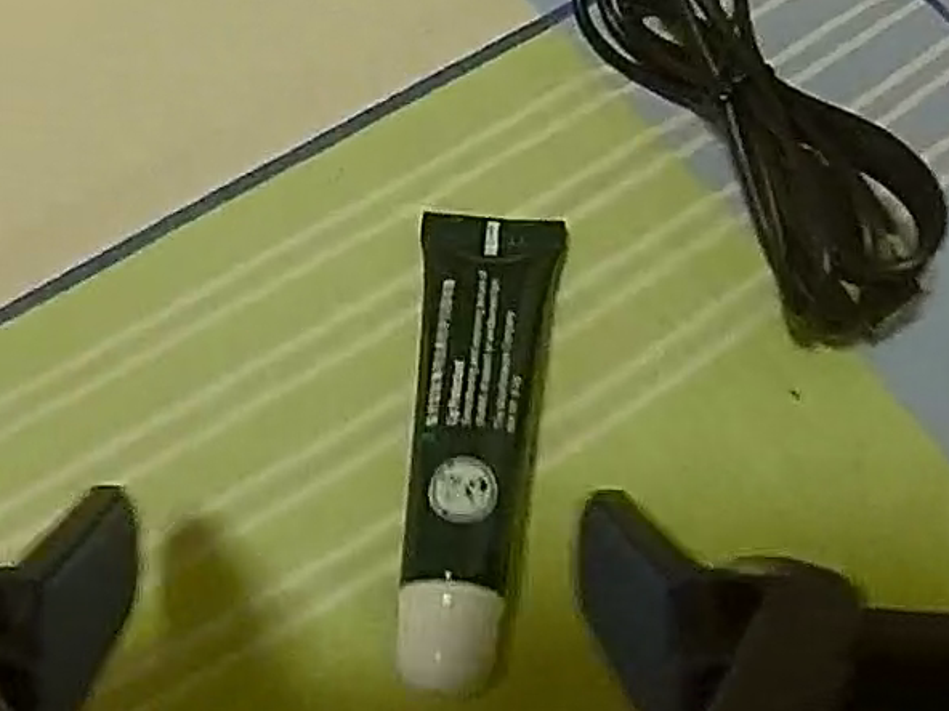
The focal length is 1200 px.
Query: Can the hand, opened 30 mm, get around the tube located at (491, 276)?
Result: yes
